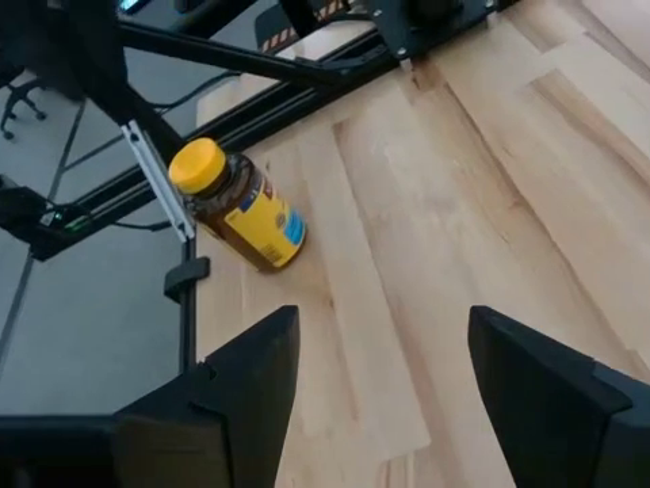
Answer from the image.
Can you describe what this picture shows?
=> A brown bottle with a yellow cap and yellow label stands near the edge of a wooden table, with black gripper fingers in the foreground and a black metal frame behind.
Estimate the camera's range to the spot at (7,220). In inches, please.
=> 24.0 in
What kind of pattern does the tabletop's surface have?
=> wood grain in planks
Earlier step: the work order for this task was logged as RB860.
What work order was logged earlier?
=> The work order logged earlier was RB860.
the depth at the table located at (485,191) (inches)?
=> 15.0 in
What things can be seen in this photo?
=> bottle, wooden table, gripper fingers, black metal frame, cables
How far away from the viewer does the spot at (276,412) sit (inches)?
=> 3.3 in
